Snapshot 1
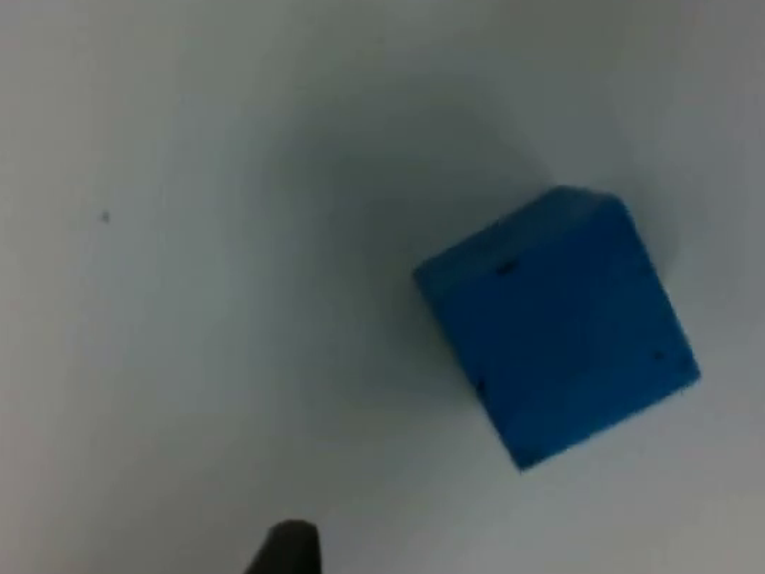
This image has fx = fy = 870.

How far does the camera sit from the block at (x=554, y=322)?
roughly 0.201 m
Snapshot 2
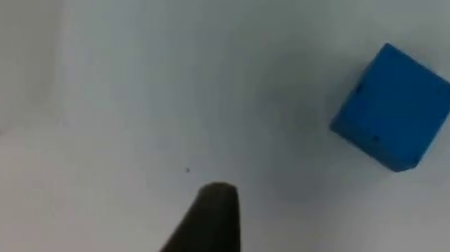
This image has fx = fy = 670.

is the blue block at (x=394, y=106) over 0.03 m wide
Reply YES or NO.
YES
